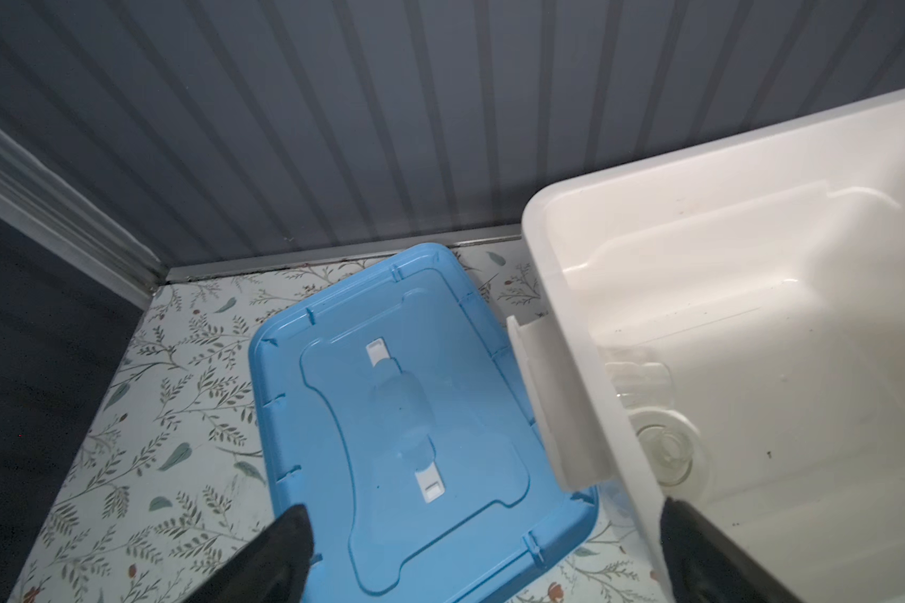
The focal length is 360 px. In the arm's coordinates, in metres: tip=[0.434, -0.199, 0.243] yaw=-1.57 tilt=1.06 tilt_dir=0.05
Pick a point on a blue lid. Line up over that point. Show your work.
Blue lid: at (407, 420)
Going straight down, the gripper lands at: (509, 559)
Gap right in the image ≈ -0.092 m
Gap up in the image ≈ 0.105 m
Image right, in the arm's axes = (cos(yaw), sin(yaw)) = (cos(-1.57), sin(-1.57)) = (0.001, -1.000)
Image up, in the arm's axes = (-sin(yaw), cos(yaw)) = (1.000, 0.001)
Move = gap right × image right + gap up × image up = -0.092 × (0.001, -1.000) + 0.105 × (1.000, 0.001) = (0.105, 0.092) m
New position = tip + move = (0.434, -0.199) + (0.105, 0.092) = (0.539, -0.107) m
Length of the move = √(0.105² + 0.092²) = 0.140 m
Lined up already (within 0.02 m)? 0.140 ≥ 0.02, so no
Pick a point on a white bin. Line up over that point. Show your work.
White bin: at (583, 353)
Going straight down, the gripper lands at: (509, 559)
Gap right in the image ≈ 0.044 m
Gap up in the image ≈ 0.073 m
Image right, in the arm's axes = (cos(yaw), sin(yaw)) = (cos(-1.57), sin(-1.57)) = (0.001, -1.000)
Image up, in the arm's axes = (-sin(yaw), cos(yaw)) = (1.000, 0.001)
Move = gap right × image right + gap up × image up = 0.044 × (0.001, -1.000) + 0.073 × (1.000, 0.001) = (0.073, -0.044) m
New position = tip + move = (0.434, -0.199) + (0.073, -0.044) = (0.507, -0.243) m
Length of the move = √(0.073² + (-0.044)²) = 0.085 m
Lined up already (within 0.02 m)? 0.085 ≥ 0.02, so no
